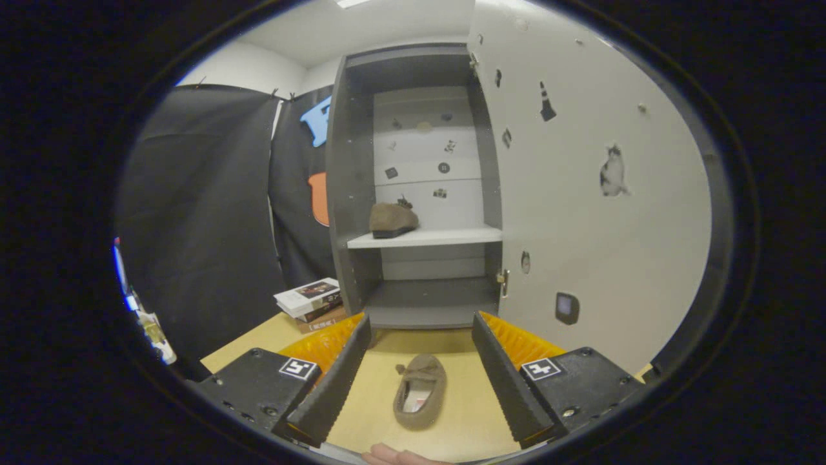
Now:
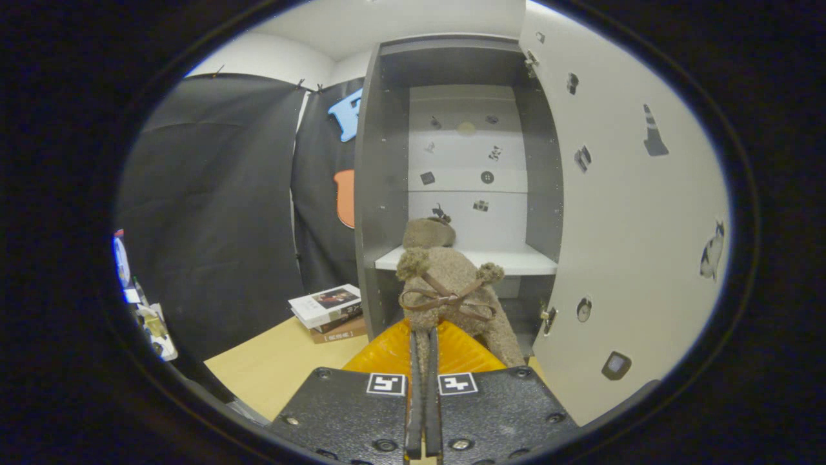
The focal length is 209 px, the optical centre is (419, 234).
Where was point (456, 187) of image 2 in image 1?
[417, 179]
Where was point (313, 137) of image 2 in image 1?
[287, 144]
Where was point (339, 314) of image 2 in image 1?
[321, 303]
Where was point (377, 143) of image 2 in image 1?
[345, 144]
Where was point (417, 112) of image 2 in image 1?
[380, 116]
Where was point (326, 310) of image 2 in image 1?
[309, 299]
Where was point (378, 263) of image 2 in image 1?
[350, 244]
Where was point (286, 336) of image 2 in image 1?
[273, 329]
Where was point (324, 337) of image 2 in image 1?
[309, 326]
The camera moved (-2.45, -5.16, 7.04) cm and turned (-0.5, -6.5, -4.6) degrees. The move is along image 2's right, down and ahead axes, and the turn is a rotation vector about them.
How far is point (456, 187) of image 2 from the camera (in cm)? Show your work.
In image 1: (417, 179)
Lens distortion: too large to triangulate
Estimated depth ≈ 57.1 cm
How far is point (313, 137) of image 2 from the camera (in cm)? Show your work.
In image 1: (287, 144)
Lens distortion: too large to triangulate
Estimated depth ≈ 87.5 cm
